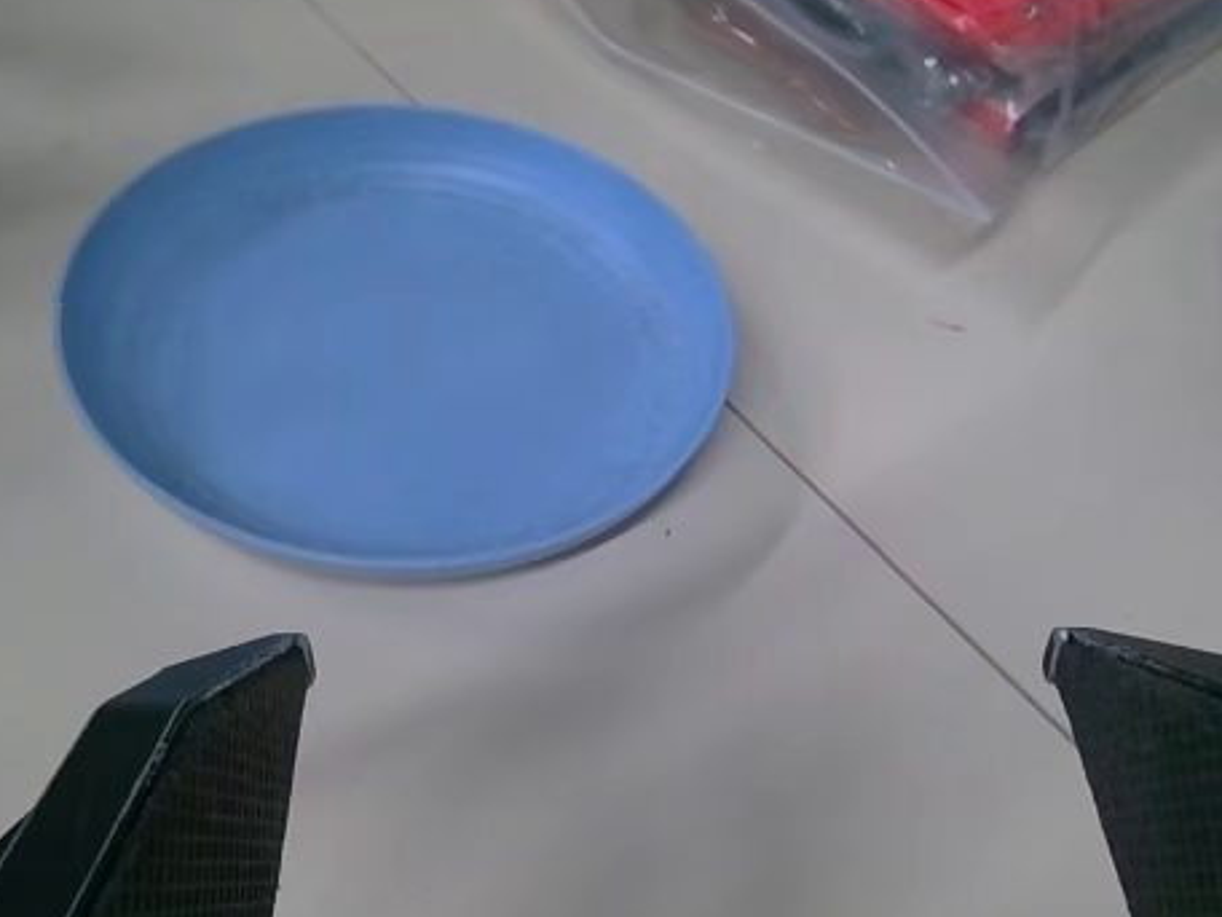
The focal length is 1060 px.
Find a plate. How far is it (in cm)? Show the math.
Location: (392, 341)
Opposite edges: (57, 341), (732, 341)
Size in pixels = 732 - 57 = 675 px
Physical size: about 19.9 cm
Distance from the camera = focal length * physical size / size in pixels = 1060 * 19.9 / 675 = 31.3 cm
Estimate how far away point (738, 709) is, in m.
0.278
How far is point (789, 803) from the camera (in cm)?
26.5
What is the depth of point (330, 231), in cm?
36.2
